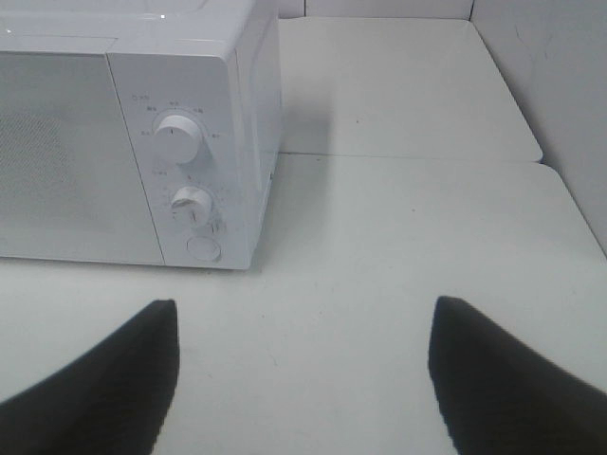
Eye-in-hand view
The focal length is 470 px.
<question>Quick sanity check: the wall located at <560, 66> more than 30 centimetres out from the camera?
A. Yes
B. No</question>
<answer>A</answer>
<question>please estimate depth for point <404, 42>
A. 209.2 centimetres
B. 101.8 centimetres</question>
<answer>B</answer>
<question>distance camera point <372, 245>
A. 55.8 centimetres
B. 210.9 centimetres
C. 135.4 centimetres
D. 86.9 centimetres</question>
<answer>A</answer>
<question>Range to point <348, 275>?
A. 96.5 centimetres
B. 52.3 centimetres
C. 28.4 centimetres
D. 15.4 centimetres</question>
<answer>B</answer>
